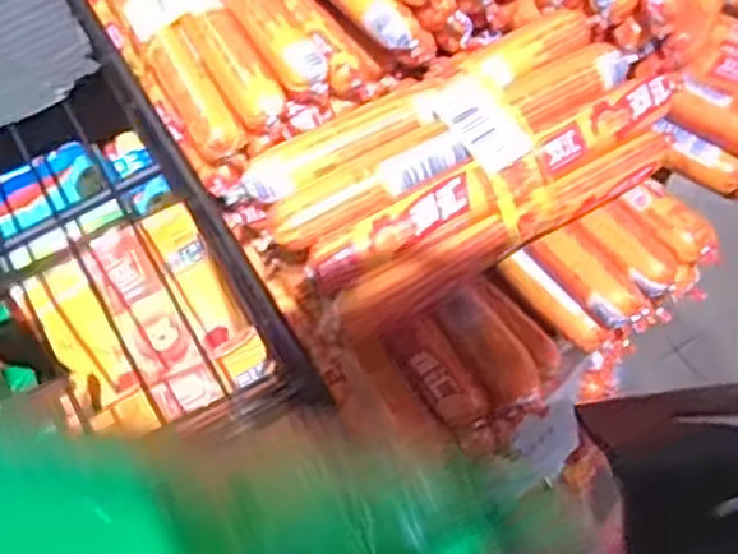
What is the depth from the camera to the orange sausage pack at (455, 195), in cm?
34.6
